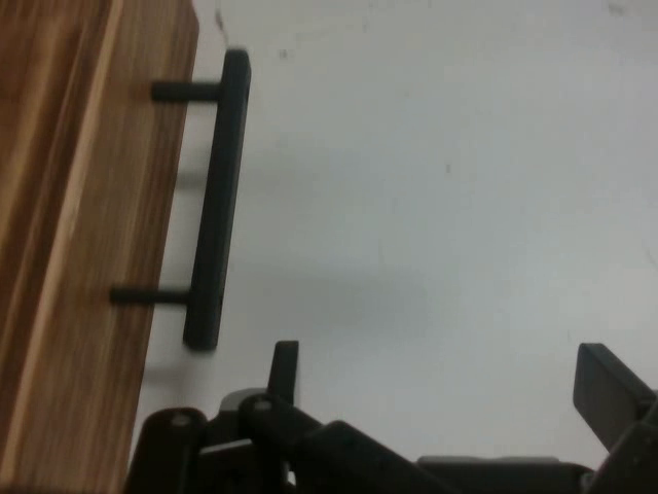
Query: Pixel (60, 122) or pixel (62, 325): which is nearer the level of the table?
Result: pixel (62, 325)
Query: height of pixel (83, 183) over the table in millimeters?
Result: 117 millimeters
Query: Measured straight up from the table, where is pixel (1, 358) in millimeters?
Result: 128 millimeters
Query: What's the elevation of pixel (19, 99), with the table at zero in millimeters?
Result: 138 millimeters
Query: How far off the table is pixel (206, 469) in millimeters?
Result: 238 millimeters
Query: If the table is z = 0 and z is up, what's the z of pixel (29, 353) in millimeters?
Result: 122 millimeters
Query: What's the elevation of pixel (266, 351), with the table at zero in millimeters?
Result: 0 millimeters
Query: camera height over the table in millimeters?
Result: 360 millimeters
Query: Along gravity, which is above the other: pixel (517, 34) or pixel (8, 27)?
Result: pixel (8, 27)
